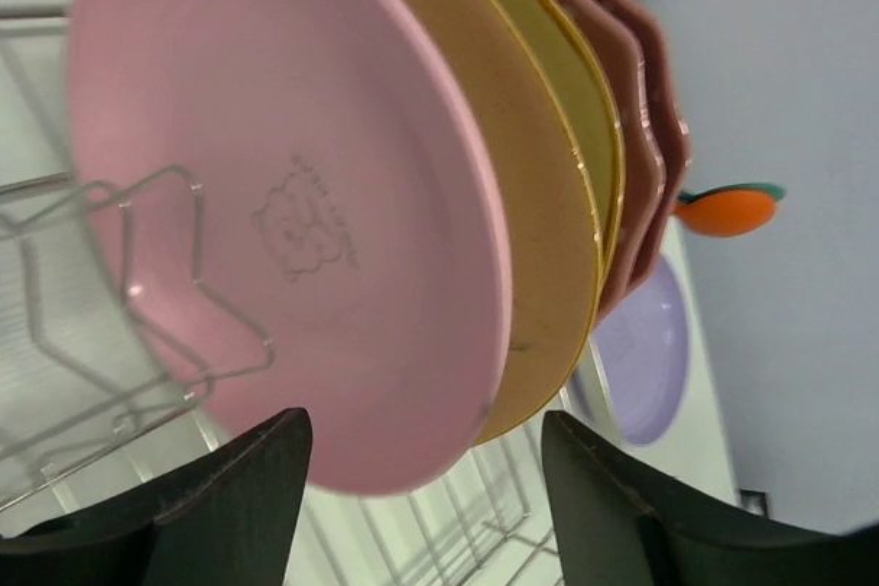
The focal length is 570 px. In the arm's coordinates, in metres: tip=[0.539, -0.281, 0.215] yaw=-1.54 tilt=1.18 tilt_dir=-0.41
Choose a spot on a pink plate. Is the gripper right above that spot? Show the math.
Pink plate: at (315, 115)
Going straight down, the gripper lands at: (176, 416)
Offset right in the image ≈ -0.027 m (as if seen from straight overhead; perspective puts the point's pixel right of the landing spot)
Offset up in the image ≈ 0.080 m
Image right, in the arm's axes = (cos(yaw), sin(yaw)) = (cos(-1.54), sin(-1.54)) = (0.031, -1.000)
Image up, in the arm's axes = (-sin(yaw), cos(yaw)) = (1.000, 0.031)
Move = offset right × image right + offset up × image up = -0.027 × (0.031, -1.000) + 0.080 × (1.000, 0.031) = (0.079, 0.029) m
Goal = tip + move = (0.539, -0.281) + (0.079, 0.029) = (0.618, -0.252) m
Length of the move = √(0.079² + 0.029²) = 0.084 m
Lined up (within 0.02 m)? 0.084 ≥ 0.02, so no
